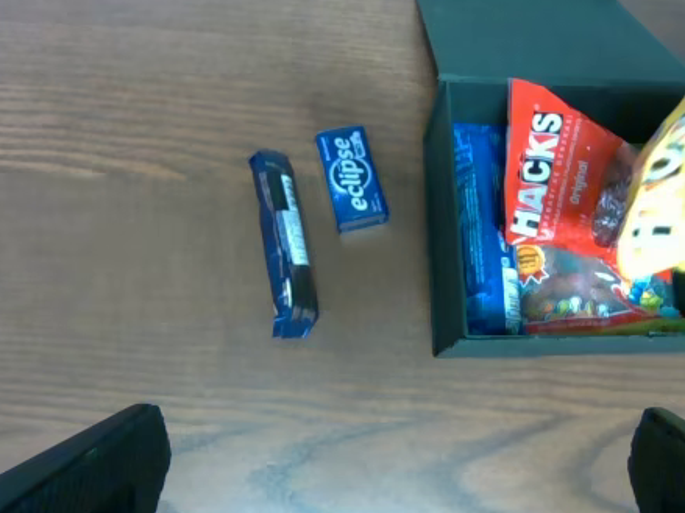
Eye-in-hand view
Q: In the approach direction, what's the distance between the fingertips and the blue packet at x=286, y=251 (inches)? Number only.
A: 9.5
Q: quick check: the blue packet at x=286, y=251 left or right of the tool tip
A: left
